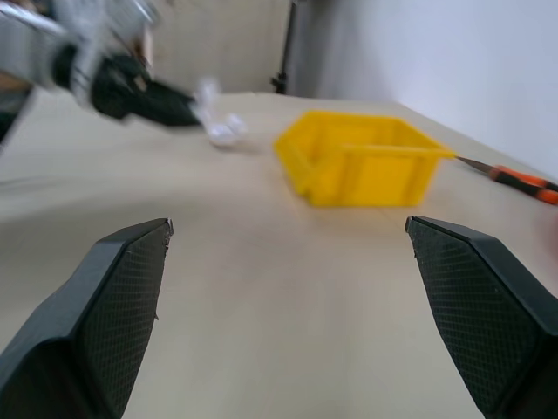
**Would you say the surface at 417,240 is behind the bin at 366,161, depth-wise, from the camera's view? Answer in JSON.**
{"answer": false}

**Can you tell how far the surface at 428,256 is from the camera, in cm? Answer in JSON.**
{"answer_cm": 9.2}

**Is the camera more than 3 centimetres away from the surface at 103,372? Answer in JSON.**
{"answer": true}

